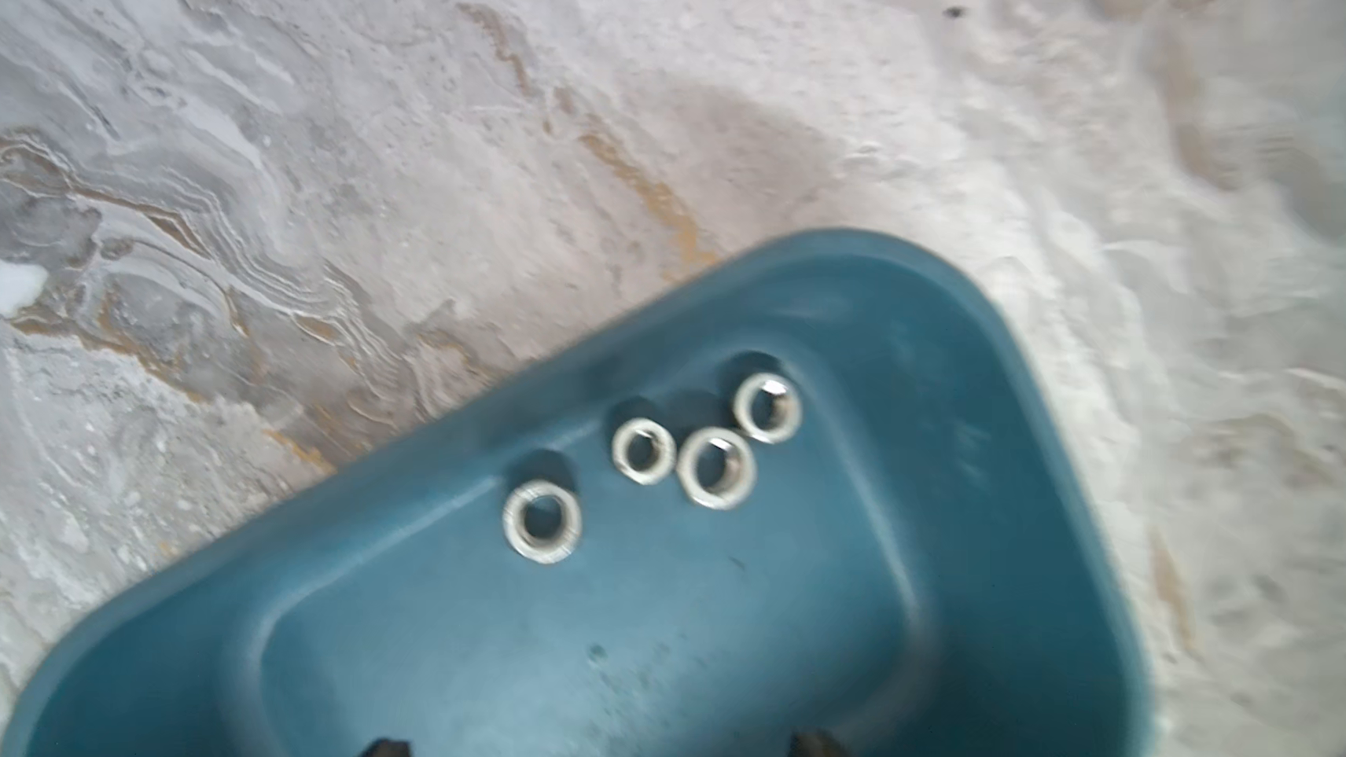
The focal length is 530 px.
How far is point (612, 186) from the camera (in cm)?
17.4
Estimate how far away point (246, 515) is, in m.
0.171
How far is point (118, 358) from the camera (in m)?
0.166
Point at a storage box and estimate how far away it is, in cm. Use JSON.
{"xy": [1002, 542], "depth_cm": 14.5}
